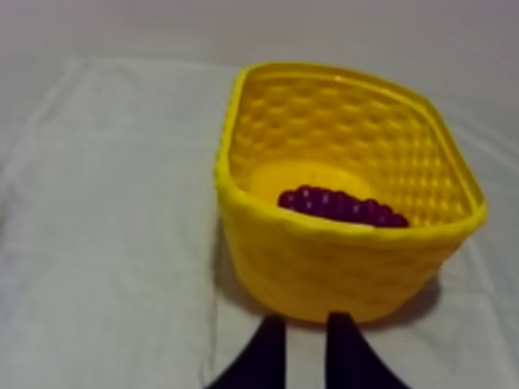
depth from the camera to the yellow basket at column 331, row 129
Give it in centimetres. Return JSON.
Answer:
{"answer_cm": 43.1}
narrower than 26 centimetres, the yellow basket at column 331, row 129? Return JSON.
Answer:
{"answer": true}
